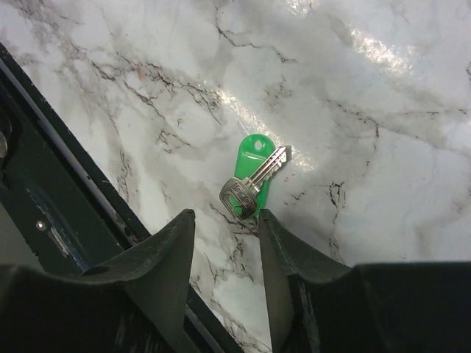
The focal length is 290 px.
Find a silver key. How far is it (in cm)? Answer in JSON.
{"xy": [238, 190], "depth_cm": 17.3}
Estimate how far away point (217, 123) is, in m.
0.177
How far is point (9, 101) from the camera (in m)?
0.305
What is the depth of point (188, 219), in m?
0.129
